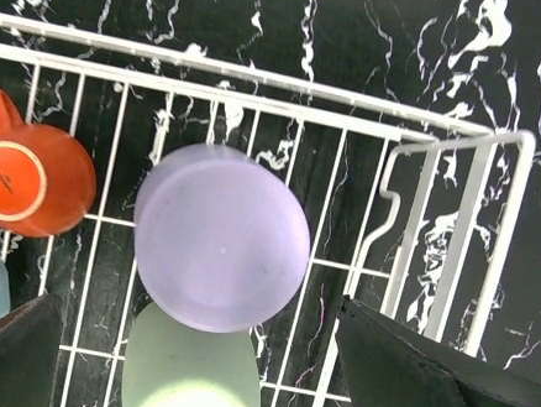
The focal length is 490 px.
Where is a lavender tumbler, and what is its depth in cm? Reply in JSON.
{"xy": [222, 230], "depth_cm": 16.0}
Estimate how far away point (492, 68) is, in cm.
33.1
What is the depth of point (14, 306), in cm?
34.2
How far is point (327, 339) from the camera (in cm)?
35.3
